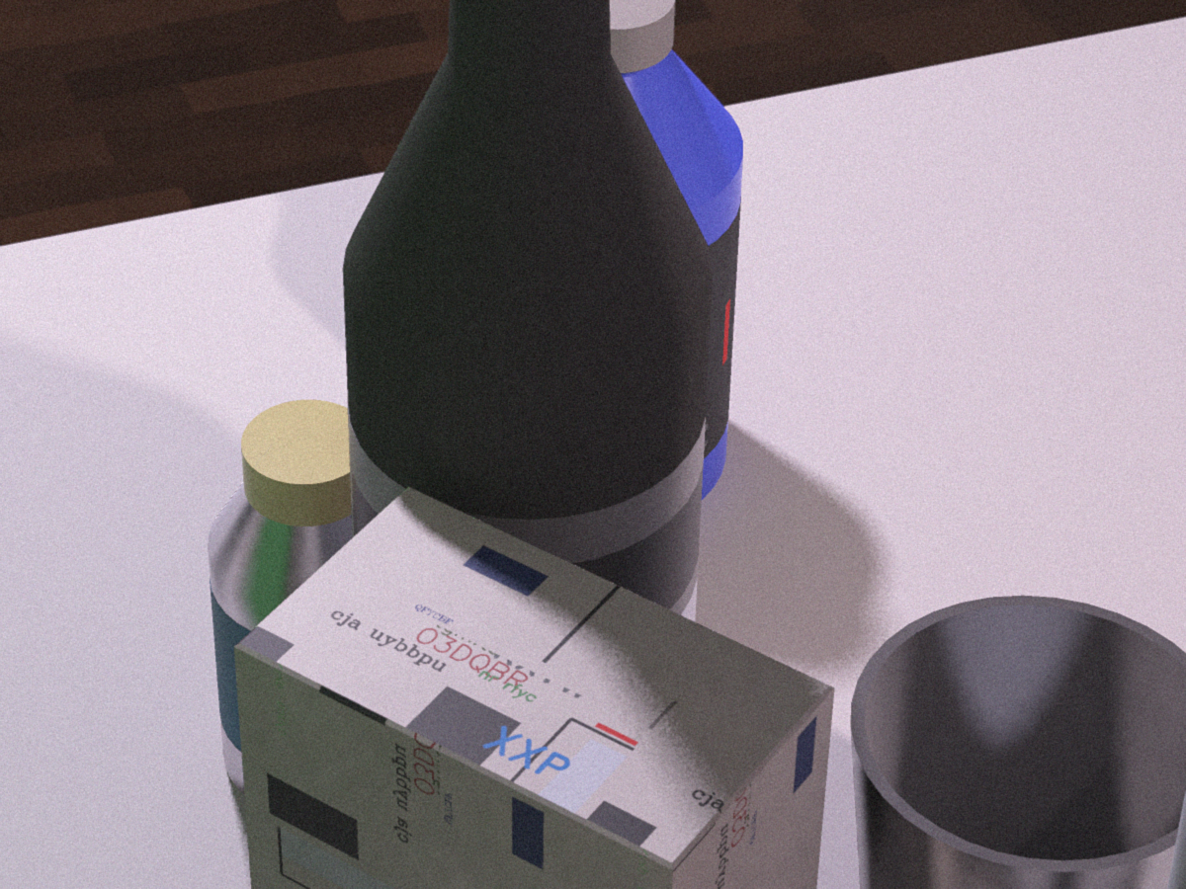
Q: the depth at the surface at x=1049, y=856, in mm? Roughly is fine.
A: 777
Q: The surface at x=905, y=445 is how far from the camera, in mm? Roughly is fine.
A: 948
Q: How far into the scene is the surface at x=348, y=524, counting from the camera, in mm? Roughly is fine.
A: 792
